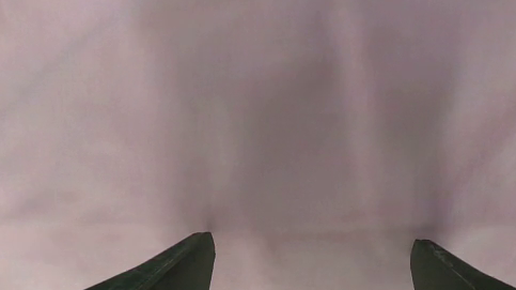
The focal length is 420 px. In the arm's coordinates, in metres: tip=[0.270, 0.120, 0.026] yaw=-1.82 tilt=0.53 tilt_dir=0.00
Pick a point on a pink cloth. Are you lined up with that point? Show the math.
Pink cloth: pixel (322, 103)
Going straight down, the gripper lands at: (315, 233)
Offset right in the image ≈ 0.002 m
Offset up in the image ≈ 0.049 m
Image right, in the arm's axes = (cos(yaw), sin(yaw)) = (cos(-1.82), sin(-1.82)) = (-0.247, -0.969)
Image up, in the arm's axes = (-sin(yaw), cos(yaw)) = (0.969, -0.247)
Move = offset right × image right + offset up × image up = 0.002 × (-0.247, -0.969) + 0.049 × (0.969, -0.247) = (0.047, -0.014) m
New position = tip + move = (0.270, 0.120) + (0.047, -0.014) = (0.317, 0.106) m
Length of the move = √(0.047² + (-0.014)²) = 0.049 m
Lined up (within 0.02 m)? 0.049 ≥ 0.02, so no
